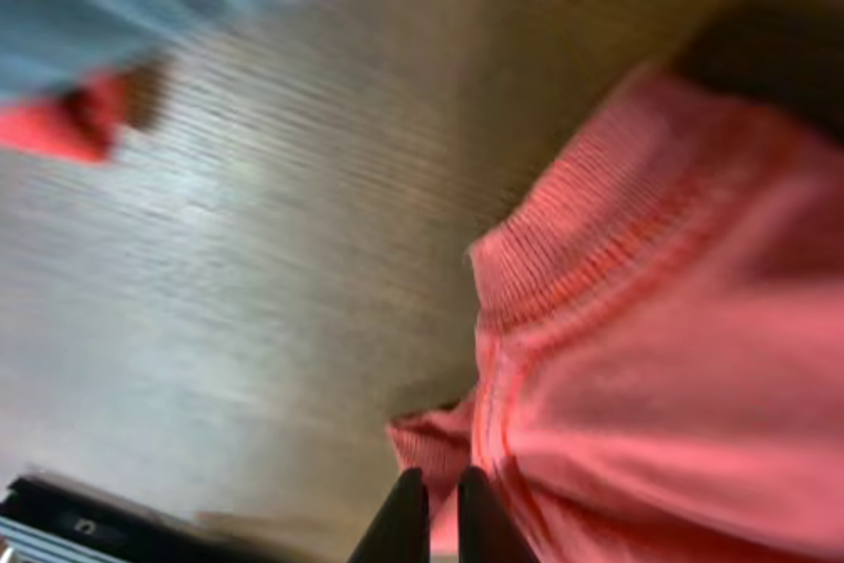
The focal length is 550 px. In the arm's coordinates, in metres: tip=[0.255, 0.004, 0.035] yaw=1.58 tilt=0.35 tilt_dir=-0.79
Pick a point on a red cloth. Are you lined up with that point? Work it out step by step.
Red cloth: pixel (66, 126)
Where the gripper would land: (497, 316)
Gap right in the picture ≈ -0.088 m
Gap up in the picture ≈ 0.044 m
Picture right, in the arm's axes = (cos(yaw), sin(yaw)) = (cos(1.58), sin(1.58)) = (-0.009, 1.000)
Picture up, in the arm's axes = (-sin(yaw), cos(yaw)) = (-1.000, -0.009)
Move = gap right × picture right + gap up × picture up = -0.088 × (-0.009, 1.000) + 0.044 × (-1.000, -0.009) = (-0.043, -0.088) m
New position = tip + move = (0.255, 0.004) + (-0.043, -0.088) = (0.212, -0.084) m
Distance to move = √((-0.043)² + (-0.088)²) = 0.098 m
Lined up (within 0.02 m)? 0.098 ≥ 0.02, so no
